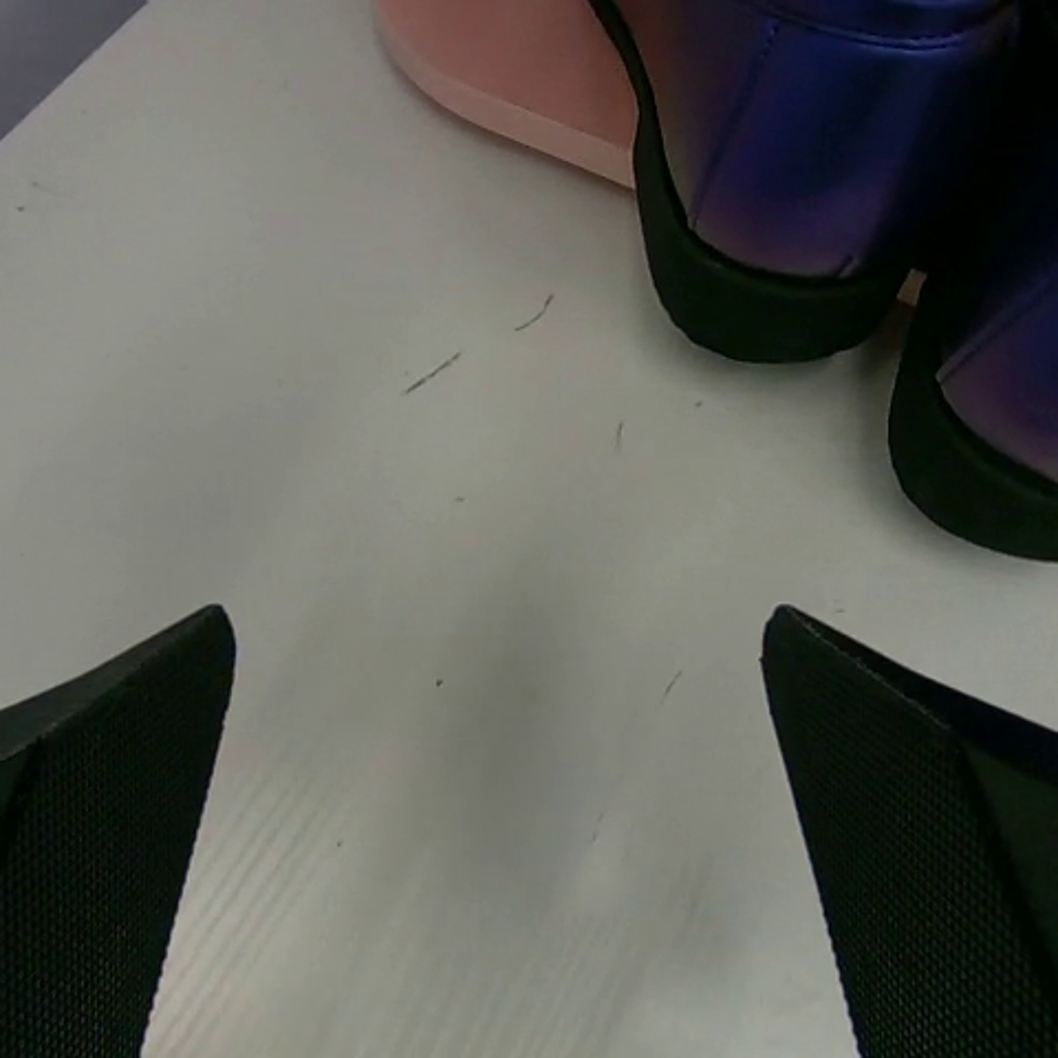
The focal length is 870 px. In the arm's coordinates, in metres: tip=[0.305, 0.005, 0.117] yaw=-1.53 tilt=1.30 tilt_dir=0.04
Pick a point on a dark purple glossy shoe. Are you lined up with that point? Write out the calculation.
Dark purple glossy shoe: at (810, 126)
Going straight down, the gripper lands at: (499, 745)
Offset right in the image: about 0.068 m
Offset up in the image: about 0.113 m
Image right, in the arm's axes = (cos(yaw), sin(yaw)) = (cos(-1.53), sin(-1.53)) = (0.041, -0.999)
Image up, in the arm's axes = (-sin(yaw), cos(yaw)) = (0.999, 0.041)
Move = offset right * image right + offset up * image up = 0.068 * (0.041, -0.999) + 0.113 * (0.999, 0.041) = (0.116, -0.063) m
Goal = tip + move = (0.305, 0.005) + (0.116, -0.063) = (0.421, -0.058) m
Distance to move = sqrt(0.116^2 + (-0.063)^2) = 0.132 m
Lined up (within 0.02 m)? 0.132 >= 0.02, so no
